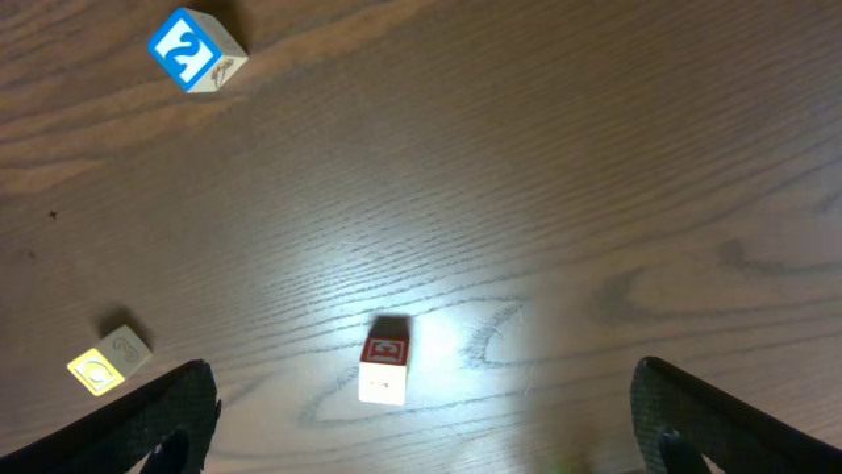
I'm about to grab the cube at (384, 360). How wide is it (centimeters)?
3.0
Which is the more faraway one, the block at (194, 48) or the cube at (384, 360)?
cube
